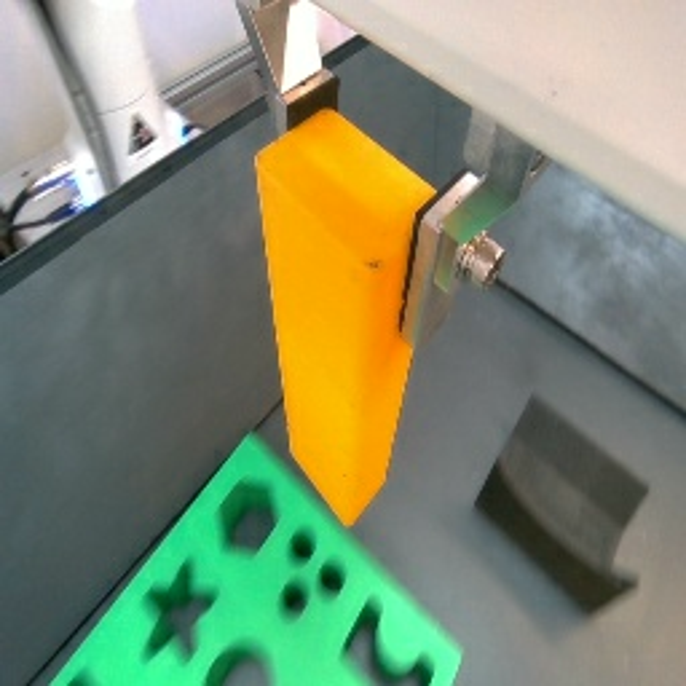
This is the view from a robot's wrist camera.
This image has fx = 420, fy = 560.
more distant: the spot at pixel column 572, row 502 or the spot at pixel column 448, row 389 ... The spot at pixel column 448, row 389
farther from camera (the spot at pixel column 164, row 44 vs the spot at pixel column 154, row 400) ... The spot at pixel column 164, row 44
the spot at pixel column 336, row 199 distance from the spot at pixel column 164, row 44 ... 93.6 cm
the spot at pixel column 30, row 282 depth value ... 33.6 cm
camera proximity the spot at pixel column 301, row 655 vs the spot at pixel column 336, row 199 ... The spot at pixel column 336, row 199
